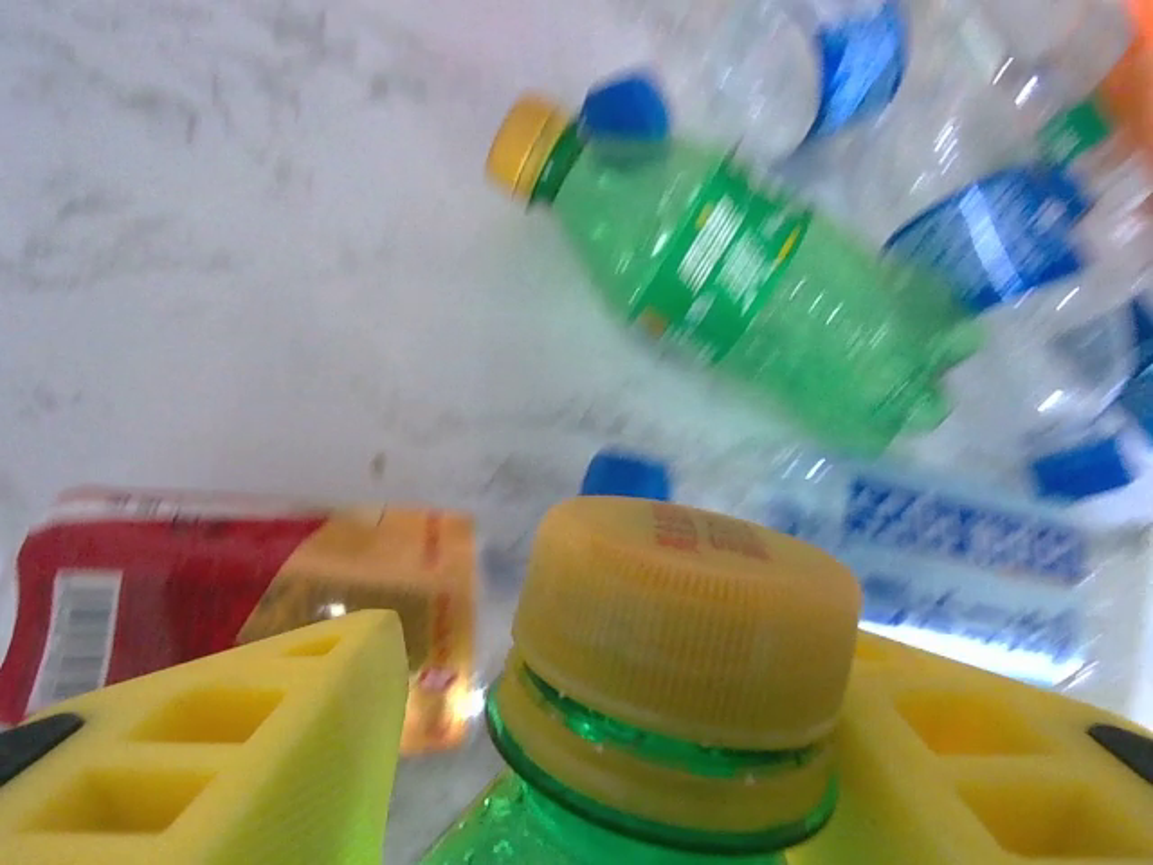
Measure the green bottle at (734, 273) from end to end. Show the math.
Real span ≈ 15.6 cm
Edges: (497, 134), (944, 396)
Span in pixels = sqrt((944 - 497)^2 + (396 - 134)^2) = 518 px
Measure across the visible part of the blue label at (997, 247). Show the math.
Real span ≈ 4.1 cm
Edges: (971, 185), (1017, 296)
Span in pixels = sqrt((1017 - 971)^2 + (296 - 185)^2) = 120 px
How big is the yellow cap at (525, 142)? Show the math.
Real span ≈ 2.9 cm
Edges: (502, 185), (548, 100)
Span in pixels = sqrt((548 - 502)^2 + (185 - 100)^2) = 97 px
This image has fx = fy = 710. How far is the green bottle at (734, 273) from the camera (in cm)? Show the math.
Distance from the camera = focal length * real span / span in pixels = 710 * 15.6 / 518 = 21.4 cm
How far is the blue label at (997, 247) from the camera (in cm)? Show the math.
Distance from the camera = focal length * real span / span in pixels = 710 * 4.1 / 120 = 24.3 cm
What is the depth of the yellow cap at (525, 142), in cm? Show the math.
Distance from the camera = focal length * real span / span in pixels = 710 * 2.9 / 97 = 21.2 cm
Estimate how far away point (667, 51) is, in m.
0.289
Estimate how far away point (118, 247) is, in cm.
21.1
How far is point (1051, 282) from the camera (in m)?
0.228
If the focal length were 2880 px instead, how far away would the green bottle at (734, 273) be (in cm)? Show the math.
Distance from the camera = focal length * real span / span in pixels = 2880 * 15.6 / 518 = 86.7 cm
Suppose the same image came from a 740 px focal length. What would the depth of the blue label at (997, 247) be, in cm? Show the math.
Distance from the camera = focal length * real span / span in pixels = 740 * 4.1 / 120 = 25.3 cm
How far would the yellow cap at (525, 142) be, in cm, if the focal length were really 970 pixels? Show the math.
Distance from the camera = focal length * real span / span in pixels = 970 * 2.9 / 97 = 29.0 cm
